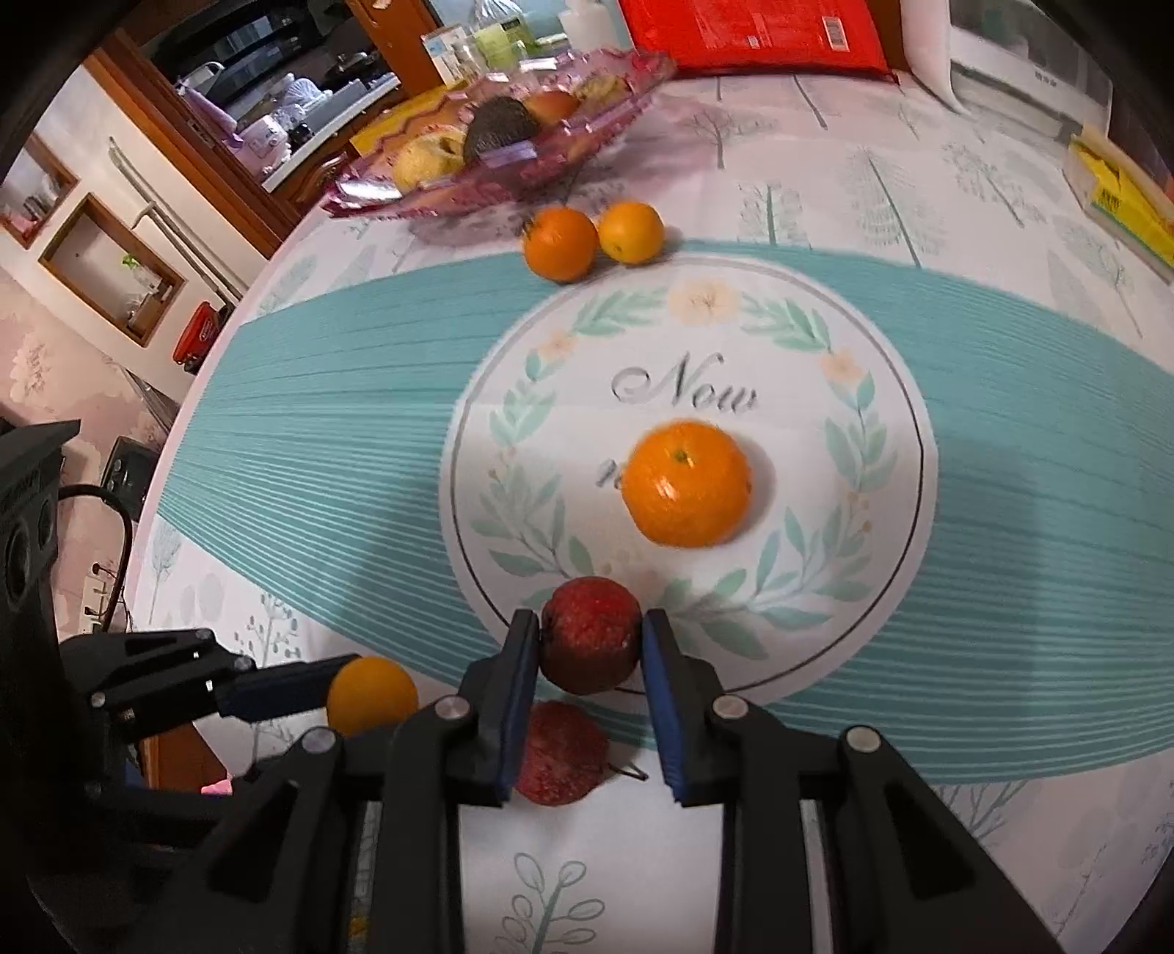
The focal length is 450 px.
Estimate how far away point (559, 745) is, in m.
0.11
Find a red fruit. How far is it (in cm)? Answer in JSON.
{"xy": [588, 654], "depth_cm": 11.1}
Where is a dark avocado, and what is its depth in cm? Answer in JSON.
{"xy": [499, 124], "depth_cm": 19.8}
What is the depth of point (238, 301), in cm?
106.6
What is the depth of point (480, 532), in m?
0.17
